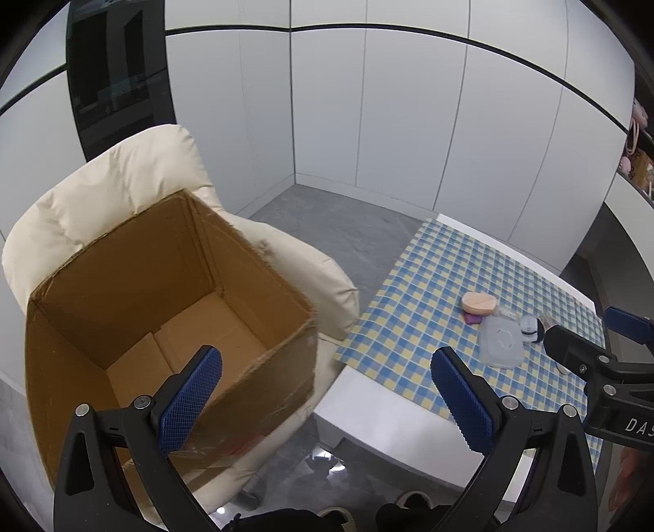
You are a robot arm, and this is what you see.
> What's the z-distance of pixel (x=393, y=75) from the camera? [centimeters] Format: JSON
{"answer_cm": 85.7}
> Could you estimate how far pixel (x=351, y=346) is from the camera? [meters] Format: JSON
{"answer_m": 0.347}
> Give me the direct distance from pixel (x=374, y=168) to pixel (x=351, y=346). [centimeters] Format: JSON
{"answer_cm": 118.0}
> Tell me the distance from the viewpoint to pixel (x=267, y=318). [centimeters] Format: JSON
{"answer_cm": 31.8}
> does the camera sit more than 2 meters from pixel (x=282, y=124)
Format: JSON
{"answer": false}
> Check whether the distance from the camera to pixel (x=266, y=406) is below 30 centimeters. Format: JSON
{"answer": true}
